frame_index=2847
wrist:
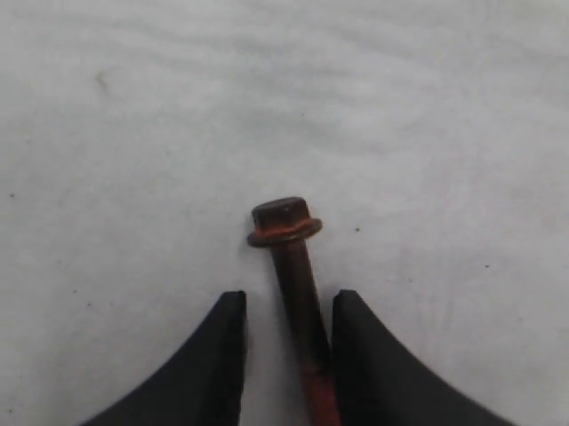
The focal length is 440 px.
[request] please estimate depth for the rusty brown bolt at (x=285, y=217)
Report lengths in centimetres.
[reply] ~10 cm.
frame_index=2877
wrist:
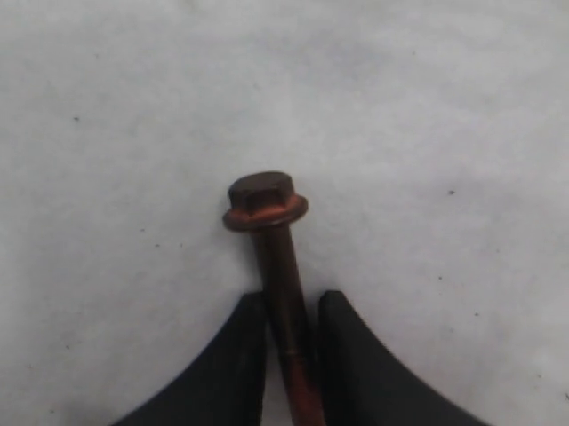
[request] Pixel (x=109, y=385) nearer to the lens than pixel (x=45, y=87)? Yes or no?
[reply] No.
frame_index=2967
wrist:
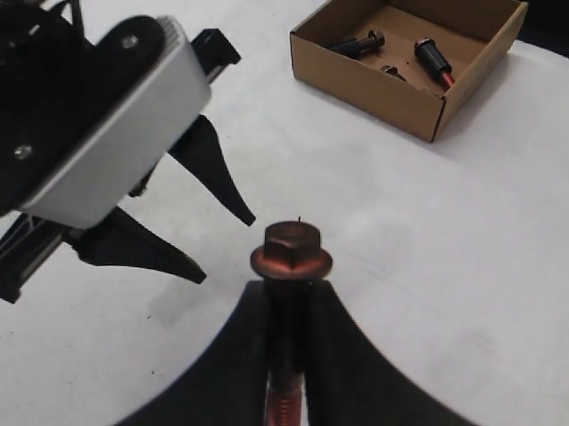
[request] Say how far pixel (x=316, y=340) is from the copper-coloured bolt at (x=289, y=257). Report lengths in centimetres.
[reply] ~2 cm.
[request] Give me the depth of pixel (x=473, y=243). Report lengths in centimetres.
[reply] ~31 cm.
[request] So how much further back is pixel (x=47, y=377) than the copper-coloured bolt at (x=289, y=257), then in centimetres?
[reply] ~18 cm.
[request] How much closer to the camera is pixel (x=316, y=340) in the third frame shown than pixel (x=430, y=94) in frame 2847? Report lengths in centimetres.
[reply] 3 cm.
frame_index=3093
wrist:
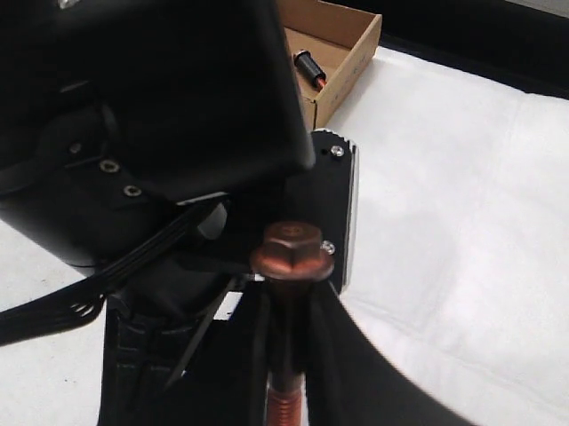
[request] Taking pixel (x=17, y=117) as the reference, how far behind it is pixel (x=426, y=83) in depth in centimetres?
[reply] ~35 cm.
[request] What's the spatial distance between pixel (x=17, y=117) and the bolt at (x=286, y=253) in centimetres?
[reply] ~7 cm.
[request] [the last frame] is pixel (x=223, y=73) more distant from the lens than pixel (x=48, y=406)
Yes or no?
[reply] No.
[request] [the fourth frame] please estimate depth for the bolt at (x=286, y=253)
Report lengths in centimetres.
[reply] ~11 cm.
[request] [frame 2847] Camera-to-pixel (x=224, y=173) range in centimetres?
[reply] ~12 cm.
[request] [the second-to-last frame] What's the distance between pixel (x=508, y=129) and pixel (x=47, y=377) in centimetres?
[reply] ~38 cm.
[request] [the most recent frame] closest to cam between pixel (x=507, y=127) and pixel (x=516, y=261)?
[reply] Pixel (x=516, y=261).
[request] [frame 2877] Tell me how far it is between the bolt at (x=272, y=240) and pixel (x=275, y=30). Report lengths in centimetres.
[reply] ~5 cm.
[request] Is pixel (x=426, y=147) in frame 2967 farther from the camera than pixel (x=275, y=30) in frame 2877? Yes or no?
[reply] Yes.
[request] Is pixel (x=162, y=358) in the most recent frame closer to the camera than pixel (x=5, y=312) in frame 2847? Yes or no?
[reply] No.
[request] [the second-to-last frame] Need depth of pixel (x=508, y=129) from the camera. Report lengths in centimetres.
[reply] ~36 cm.
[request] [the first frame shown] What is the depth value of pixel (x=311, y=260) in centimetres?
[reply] ~12 cm.
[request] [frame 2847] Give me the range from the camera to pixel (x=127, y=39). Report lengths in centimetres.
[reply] ~12 cm.
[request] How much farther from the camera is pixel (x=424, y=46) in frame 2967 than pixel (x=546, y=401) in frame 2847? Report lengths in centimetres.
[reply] 27 cm.
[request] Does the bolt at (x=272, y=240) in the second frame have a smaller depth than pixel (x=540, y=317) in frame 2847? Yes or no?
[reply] Yes.
